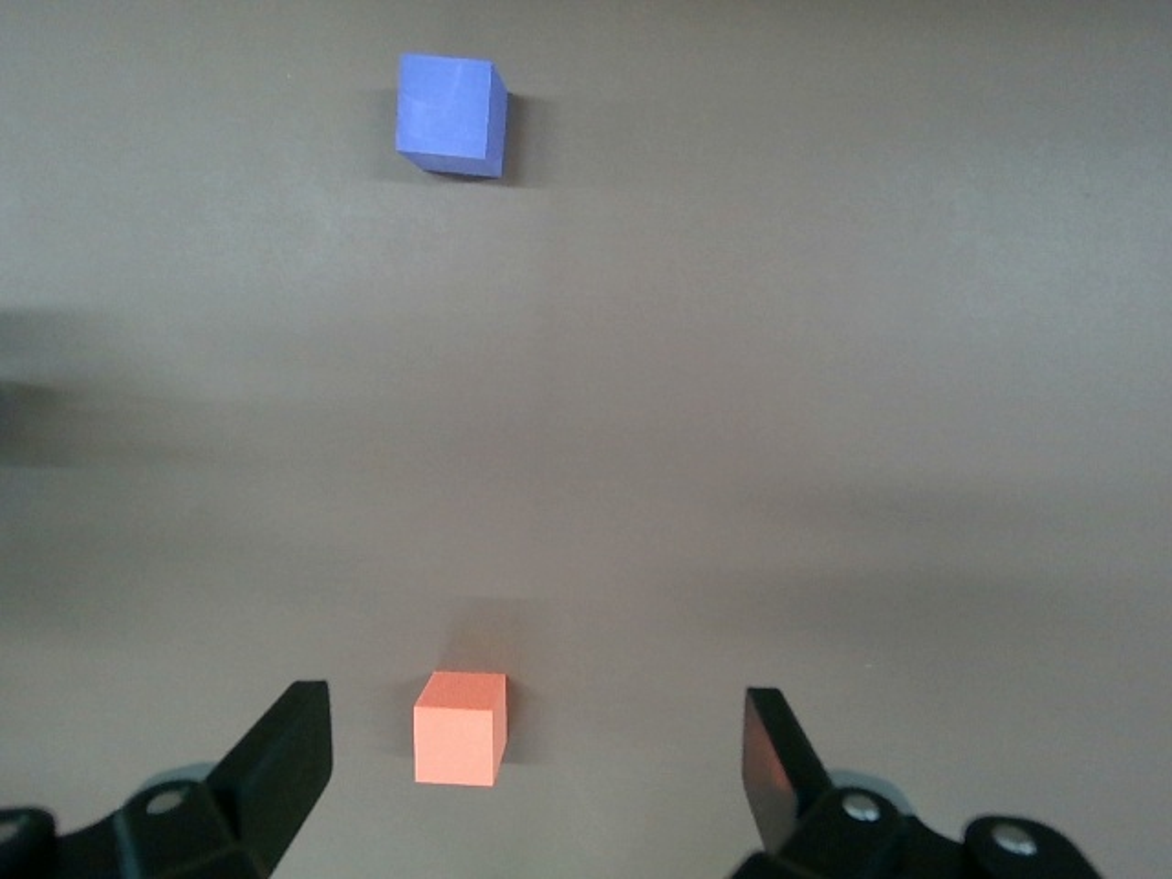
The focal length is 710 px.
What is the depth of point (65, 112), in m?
0.521
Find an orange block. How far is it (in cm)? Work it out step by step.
Pixel: (460, 729)
Endpoints: (460, 671), (460, 784)
Apparent size = 784 - 671 = 113 px
True size ≈ 8.5 cm
Depth = focal length · true size / apparent size = 710 · 8.5 / 113 = 53.4 cm
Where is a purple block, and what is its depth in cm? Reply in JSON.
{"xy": [447, 112], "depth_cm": 45.1}
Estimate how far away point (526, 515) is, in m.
0.559
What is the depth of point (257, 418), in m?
0.554
